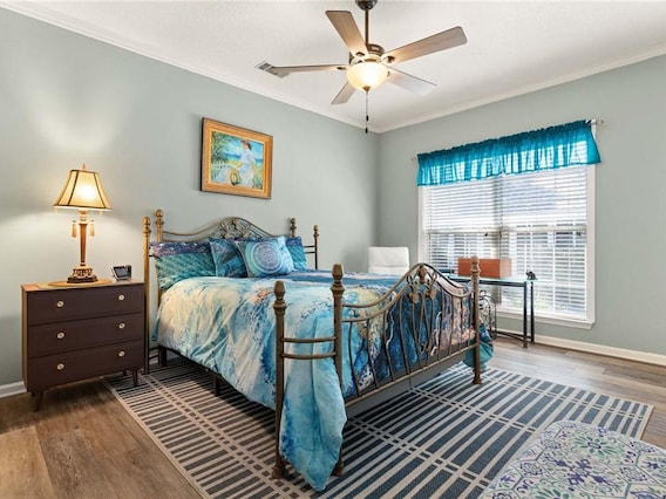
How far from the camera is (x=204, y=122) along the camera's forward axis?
3517 millimetres

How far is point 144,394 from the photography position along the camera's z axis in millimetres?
2563

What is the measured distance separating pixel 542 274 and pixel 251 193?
3249mm

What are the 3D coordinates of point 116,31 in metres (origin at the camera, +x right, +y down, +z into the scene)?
(-1.73, -1.75, 2.93)

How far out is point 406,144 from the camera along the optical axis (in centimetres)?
517

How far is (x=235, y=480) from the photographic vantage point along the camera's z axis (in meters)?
1.64

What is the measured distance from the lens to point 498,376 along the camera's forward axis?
2.94 m

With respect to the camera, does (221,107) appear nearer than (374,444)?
No

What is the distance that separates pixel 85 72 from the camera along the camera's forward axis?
285cm

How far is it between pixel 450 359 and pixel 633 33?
301cm

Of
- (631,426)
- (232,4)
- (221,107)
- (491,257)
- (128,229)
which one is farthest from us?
(491,257)

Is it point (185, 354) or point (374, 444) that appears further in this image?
point (185, 354)

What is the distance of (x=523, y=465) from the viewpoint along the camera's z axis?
1113 millimetres

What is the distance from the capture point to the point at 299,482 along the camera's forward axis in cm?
163

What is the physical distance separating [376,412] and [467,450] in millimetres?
578

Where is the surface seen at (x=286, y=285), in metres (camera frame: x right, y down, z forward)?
(-0.32, 0.24, 2.52)

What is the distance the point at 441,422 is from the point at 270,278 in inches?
66.4

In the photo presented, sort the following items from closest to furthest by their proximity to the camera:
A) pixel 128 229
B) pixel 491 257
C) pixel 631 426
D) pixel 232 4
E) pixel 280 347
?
pixel 280 347
pixel 631 426
pixel 232 4
pixel 128 229
pixel 491 257

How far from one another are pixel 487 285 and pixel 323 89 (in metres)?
2.93

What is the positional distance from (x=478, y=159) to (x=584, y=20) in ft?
5.67

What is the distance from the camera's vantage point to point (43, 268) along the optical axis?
2674mm

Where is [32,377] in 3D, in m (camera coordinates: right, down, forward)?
(-1.82, 0.78, 2.21)

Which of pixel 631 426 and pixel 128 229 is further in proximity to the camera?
pixel 128 229
